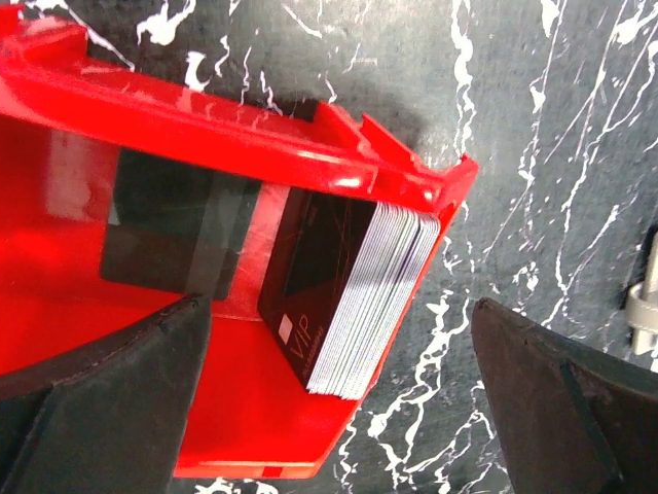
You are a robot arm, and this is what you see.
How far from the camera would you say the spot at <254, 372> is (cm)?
approx. 18.8 cm

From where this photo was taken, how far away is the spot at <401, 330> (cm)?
approx. 24.6 cm

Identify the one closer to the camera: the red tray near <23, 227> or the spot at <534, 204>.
the red tray near <23, 227>

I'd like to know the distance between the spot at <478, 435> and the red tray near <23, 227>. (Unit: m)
approx. 0.301 m

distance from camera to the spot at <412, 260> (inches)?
approx. 6.1 in

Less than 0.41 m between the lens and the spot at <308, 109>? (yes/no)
yes

